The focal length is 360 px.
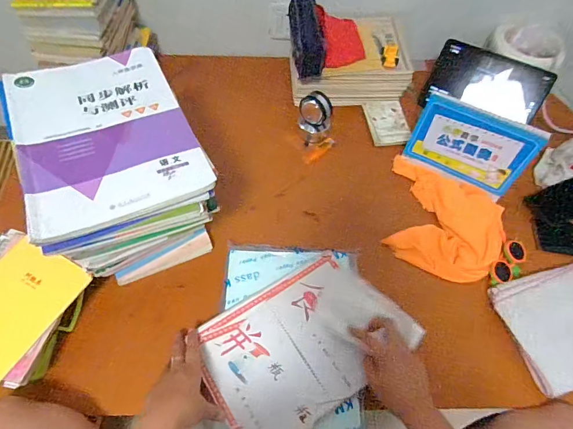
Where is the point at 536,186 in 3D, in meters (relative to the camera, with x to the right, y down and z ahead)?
(0.513, -0.057, 0.742)

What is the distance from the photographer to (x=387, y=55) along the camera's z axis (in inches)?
30.75

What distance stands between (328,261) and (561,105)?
2.143 ft

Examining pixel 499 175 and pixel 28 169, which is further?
pixel 499 175

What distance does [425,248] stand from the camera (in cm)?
67.2

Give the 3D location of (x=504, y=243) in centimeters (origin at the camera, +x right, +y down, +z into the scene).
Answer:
(41.1, 5.4, 68.0)

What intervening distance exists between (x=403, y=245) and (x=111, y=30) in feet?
2.381

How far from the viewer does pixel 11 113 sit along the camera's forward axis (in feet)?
1.566

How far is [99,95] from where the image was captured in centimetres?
52.0

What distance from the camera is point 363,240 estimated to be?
71.5cm

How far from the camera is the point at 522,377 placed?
565mm

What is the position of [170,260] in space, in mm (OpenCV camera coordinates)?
(-203, 80, 633)

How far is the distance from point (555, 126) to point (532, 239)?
28.9 cm

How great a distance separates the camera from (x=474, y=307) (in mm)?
623

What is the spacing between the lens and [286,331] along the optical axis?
1.881 feet

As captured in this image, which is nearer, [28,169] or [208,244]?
[28,169]

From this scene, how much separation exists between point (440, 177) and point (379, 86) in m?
0.242

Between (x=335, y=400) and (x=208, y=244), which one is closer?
(x=335, y=400)

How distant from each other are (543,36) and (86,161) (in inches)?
37.30

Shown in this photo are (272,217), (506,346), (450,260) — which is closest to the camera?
(506,346)

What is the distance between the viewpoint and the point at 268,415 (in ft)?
1.680

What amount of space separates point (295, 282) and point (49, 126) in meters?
0.426

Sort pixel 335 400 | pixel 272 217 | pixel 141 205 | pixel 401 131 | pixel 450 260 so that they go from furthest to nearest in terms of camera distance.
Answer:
pixel 401 131 > pixel 272 217 > pixel 450 260 > pixel 335 400 > pixel 141 205
